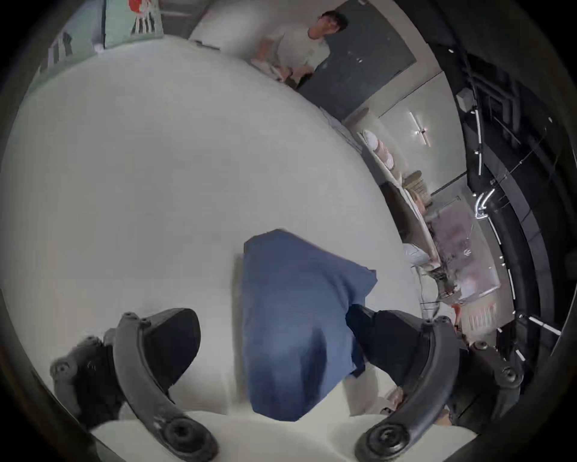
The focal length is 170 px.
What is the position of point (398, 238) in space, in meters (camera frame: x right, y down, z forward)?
(0.483, 0.034, 0.654)

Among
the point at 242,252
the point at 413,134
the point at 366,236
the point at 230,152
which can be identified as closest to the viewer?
the point at 242,252

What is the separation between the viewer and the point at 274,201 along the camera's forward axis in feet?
0.754

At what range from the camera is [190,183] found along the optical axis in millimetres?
159

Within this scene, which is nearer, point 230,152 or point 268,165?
point 230,152

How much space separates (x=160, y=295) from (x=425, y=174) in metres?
5.209

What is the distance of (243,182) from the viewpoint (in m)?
0.210

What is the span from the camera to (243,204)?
19.3cm

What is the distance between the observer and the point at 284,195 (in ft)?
0.827

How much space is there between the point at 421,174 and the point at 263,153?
474.4 cm

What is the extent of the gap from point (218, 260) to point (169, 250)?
4.4 centimetres

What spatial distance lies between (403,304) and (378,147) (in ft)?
8.783

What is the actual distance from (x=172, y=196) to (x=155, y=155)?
0.063 metres

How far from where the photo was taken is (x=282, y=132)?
0.363m

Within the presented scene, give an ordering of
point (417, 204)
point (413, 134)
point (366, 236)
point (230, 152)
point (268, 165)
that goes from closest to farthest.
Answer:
point (230, 152) < point (268, 165) < point (366, 236) < point (413, 134) < point (417, 204)

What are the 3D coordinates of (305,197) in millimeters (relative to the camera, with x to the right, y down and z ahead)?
(29, -57, 287)

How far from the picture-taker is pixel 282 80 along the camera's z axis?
2.354ft

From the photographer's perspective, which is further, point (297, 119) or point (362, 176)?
point (362, 176)

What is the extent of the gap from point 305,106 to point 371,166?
155.0 cm

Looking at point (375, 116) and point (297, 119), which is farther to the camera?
point (375, 116)

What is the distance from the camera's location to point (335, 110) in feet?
7.537

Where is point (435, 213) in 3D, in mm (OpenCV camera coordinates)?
(5584, -647, 4923)

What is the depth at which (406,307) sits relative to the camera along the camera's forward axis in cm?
41.8
